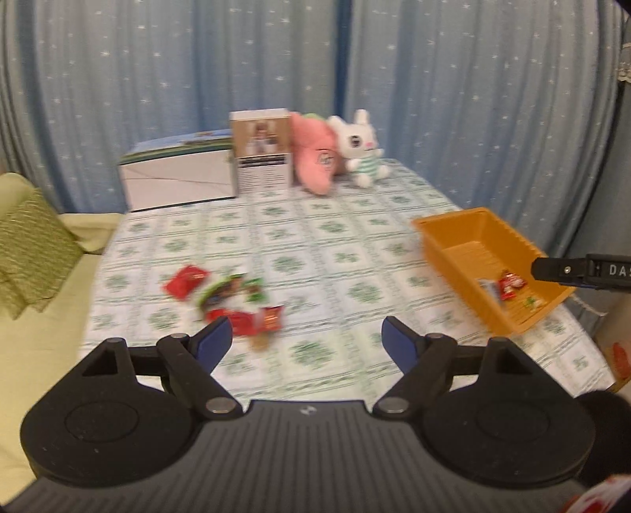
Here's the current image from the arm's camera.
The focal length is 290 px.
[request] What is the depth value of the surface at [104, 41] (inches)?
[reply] 25.6
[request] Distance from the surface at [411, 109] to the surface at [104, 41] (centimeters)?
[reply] 112.2
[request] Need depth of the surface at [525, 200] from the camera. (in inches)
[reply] 40.5
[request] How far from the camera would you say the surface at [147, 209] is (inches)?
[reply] 24.7
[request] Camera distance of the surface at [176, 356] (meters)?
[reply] 0.081
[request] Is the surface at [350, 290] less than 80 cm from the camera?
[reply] Yep.
